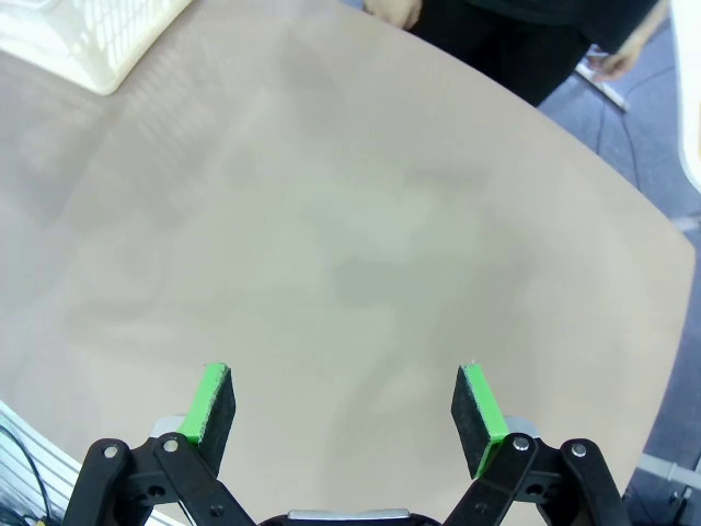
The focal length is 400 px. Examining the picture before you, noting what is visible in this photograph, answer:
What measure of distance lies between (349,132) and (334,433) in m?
0.298

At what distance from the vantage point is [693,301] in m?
1.497

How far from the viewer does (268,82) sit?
380mm

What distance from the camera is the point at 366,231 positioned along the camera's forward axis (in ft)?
1.241

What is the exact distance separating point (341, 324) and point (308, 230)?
0.307 feet

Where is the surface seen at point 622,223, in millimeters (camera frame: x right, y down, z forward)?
(354, -62, 430)

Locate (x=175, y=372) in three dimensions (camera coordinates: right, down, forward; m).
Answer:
(-0.165, 0.095, 0.339)

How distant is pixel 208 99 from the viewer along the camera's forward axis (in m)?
0.369

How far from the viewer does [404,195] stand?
1.272ft

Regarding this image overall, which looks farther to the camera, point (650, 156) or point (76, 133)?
point (650, 156)

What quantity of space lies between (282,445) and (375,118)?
1.112 ft

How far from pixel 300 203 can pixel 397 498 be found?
31.2cm

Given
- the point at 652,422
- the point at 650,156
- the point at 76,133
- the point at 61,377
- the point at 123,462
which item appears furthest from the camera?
the point at 650,156

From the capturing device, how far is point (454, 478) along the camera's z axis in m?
0.368

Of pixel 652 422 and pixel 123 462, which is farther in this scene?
pixel 652 422

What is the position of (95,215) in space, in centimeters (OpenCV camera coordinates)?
(-25.9, -5.6, 34.0)

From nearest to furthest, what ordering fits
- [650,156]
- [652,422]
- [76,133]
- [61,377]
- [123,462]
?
[123,462], [61,377], [76,133], [652,422], [650,156]

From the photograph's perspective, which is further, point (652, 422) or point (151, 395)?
point (652, 422)

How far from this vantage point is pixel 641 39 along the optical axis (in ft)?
1.422

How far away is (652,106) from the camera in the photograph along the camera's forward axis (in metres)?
1.540

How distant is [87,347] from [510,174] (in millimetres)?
483

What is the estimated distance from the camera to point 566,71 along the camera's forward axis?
544 millimetres

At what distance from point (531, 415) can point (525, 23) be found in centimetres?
53.5
